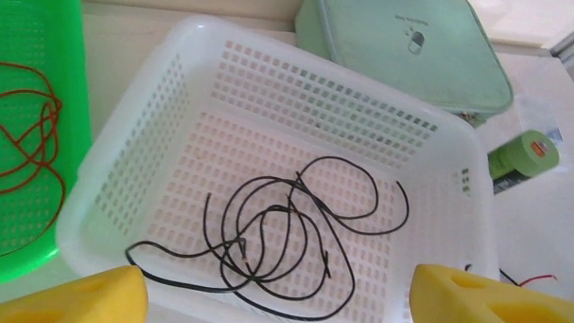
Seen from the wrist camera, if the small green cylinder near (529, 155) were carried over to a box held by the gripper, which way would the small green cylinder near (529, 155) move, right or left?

left

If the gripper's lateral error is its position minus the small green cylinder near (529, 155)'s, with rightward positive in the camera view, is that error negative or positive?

negative

